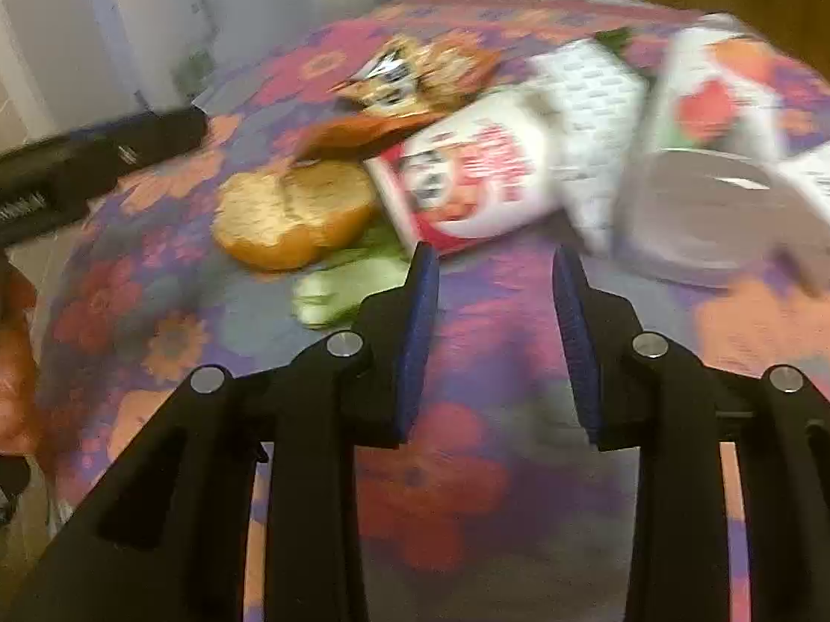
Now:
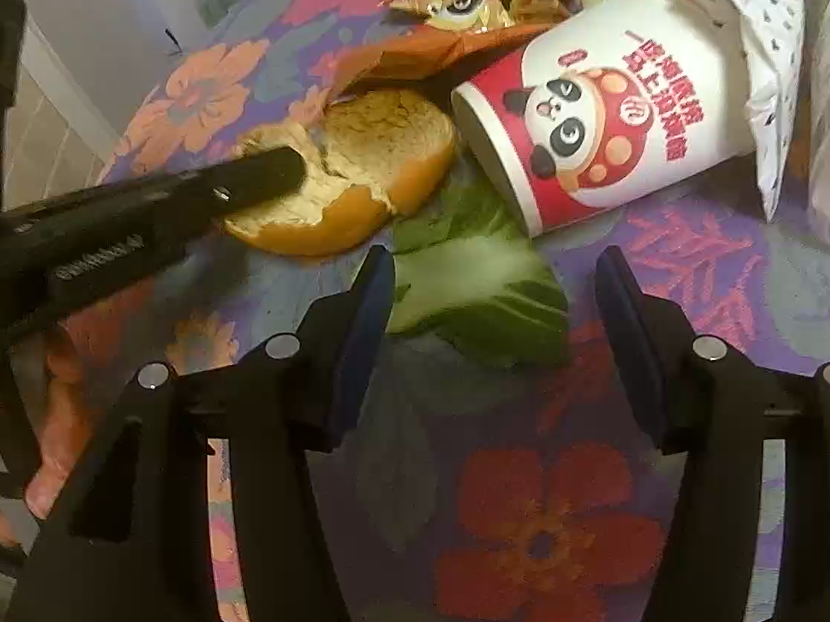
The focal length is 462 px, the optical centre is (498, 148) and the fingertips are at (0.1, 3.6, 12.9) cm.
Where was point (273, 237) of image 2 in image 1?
[243, 249]
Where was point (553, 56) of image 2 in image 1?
[431, 136]
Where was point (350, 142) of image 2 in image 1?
[303, 195]
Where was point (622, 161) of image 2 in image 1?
[470, 203]
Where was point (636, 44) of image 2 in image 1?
[485, 126]
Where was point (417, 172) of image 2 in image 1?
[346, 217]
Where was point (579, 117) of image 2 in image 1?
[437, 173]
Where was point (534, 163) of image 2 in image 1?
[410, 205]
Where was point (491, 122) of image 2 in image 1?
[384, 179]
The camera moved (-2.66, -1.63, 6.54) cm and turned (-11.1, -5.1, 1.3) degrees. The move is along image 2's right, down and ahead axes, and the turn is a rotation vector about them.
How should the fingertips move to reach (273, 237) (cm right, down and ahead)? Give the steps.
Same point in image 1: (243, 249)
Lens distortion: too large to triangulate
Estimated depth: about 14.4 cm
Right of the camera: about -7.8 cm
Down from the camera: about 3.1 cm
Offset = (right, down, depth) - fingertips = (-7.8, 3.1, 14.4) - (0.1, 3.6, 12.9) = (-7.9, -0.5, 1.5) cm
If I closed now, would that point be between the fingertips? no
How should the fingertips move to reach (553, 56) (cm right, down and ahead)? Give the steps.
Same point in image 1: (431, 136)
Lens distortion: small
With the camera's turn undone = (431, 136) rotated by (11.1, 5.1, -1.3) degrees = (470, 46)
Disparity in x = 470 - 553 = -83 px
Pixels from centre = 470 - 498 = -28 px
Depth = (focal length * move right - pixels from centre * move ahead) / disparity = (462 * (-2.66) - (-28) * 6.54) / (-83) = (-1228.92 - (-183.12)) / (-83) = -1045.8 / (-83) = 12.6 cm
Right of the camera = (x - centre x) * depth / focal length = (553 - 498) * 12.6 / 462 = 1.5 cm
Down from the camera = (y - centre y) * depth / focal length = (56 - 148) * 12.6 / 462 = -2.5 cm
Offset = (right, down, depth) - fingertips = (1.5, -2.5, 12.6) - (0.1, 3.6, 12.9) = (1.4, -6.1, -0.3) cm
If I closed now, would that point be between the fingertips? no
